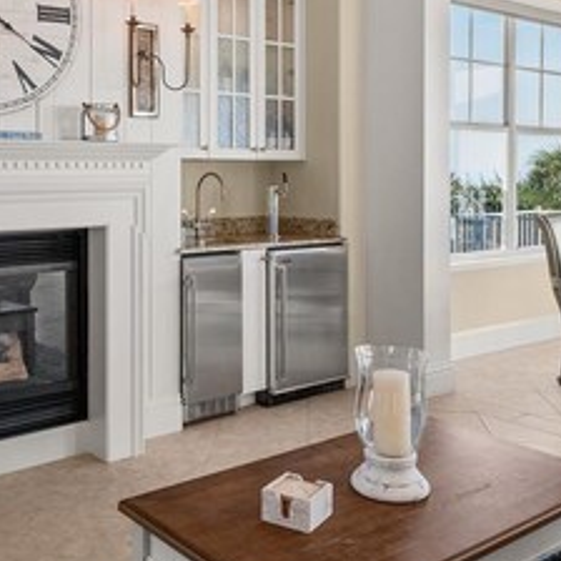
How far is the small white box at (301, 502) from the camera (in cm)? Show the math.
Endpoints: (259, 502), (334, 502)
Actual size ≈ 17.4 cm
Apparent size = 334 - 259 = 75 px
Focal length ≈ 780 px
Depth = focal length × actual size / apparent size = 780 × 17.4 / 75 = 181.0 cm
